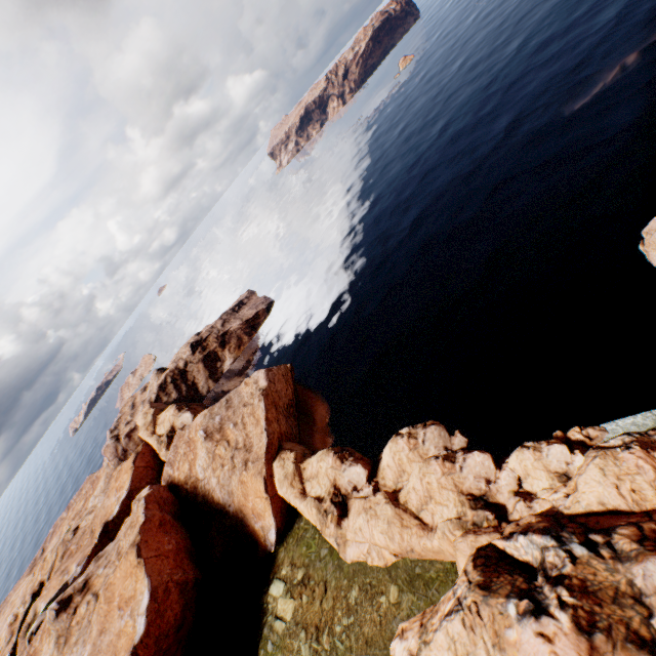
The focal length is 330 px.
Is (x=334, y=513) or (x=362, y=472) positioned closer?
(x=334, y=513)

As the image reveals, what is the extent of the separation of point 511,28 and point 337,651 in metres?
108

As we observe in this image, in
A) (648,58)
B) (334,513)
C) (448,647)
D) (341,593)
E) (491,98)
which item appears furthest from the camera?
(491,98)

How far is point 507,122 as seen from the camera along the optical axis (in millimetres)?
52406

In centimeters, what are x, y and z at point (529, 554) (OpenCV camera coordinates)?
(1047, 1175, 1705)

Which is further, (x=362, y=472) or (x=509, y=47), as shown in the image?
(x=509, y=47)

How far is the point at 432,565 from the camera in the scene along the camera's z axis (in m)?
23.8

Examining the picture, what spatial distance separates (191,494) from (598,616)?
167 ft

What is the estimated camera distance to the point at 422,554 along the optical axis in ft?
78.9

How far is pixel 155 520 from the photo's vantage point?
41.5m

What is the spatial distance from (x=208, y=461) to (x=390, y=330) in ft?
109

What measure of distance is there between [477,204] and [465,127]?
25351 mm

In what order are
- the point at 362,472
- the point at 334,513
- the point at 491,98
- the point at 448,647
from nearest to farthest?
1. the point at 448,647
2. the point at 334,513
3. the point at 362,472
4. the point at 491,98

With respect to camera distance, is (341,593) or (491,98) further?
(491,98)

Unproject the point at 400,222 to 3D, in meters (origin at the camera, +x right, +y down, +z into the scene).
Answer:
(13.01, -18.92, 59.06)

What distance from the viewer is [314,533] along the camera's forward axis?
109 ft

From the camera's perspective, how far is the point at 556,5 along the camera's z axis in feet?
206

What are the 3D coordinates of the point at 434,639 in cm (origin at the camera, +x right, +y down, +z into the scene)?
(525, 1538, 1622)

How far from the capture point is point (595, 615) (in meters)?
12.8

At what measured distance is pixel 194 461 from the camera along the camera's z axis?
2036 inches

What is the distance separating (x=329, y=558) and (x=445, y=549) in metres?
12.2

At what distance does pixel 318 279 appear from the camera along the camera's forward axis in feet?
232

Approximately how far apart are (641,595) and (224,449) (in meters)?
43.9
